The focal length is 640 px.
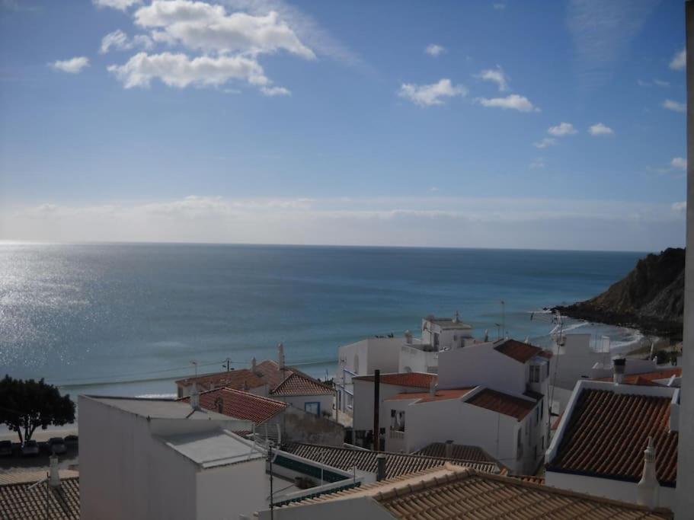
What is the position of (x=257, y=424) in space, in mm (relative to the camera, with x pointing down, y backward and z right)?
(5442, -21141, -2948)

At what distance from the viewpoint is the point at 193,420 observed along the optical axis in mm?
12938

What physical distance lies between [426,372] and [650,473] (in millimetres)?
26121

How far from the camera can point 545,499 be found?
8.40 m

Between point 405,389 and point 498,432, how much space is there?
8.15m

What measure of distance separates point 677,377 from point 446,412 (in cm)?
892

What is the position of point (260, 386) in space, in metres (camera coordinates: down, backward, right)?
(6.41, -32.38, -4.36)

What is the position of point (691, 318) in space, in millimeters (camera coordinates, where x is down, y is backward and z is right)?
(716, -7805, 4204)

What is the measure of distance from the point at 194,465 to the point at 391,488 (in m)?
4.67

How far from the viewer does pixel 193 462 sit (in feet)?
36.1

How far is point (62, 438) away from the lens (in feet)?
115

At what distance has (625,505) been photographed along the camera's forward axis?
29.3 ft

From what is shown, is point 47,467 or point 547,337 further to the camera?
point 547,337

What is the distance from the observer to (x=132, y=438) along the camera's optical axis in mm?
12719

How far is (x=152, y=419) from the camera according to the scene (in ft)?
40.2

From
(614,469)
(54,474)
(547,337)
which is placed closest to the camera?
(614,469)

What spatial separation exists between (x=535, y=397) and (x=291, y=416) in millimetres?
10710

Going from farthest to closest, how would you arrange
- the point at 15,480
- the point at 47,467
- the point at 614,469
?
the point at 47,467 → the point at 15,480 → the point at 614,469

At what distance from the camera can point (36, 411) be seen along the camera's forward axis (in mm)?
36219

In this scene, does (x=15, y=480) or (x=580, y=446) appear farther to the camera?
(x=15, y=480)

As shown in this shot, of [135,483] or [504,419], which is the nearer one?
[135,483]

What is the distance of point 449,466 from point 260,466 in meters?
3.91

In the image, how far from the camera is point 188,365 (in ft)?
216
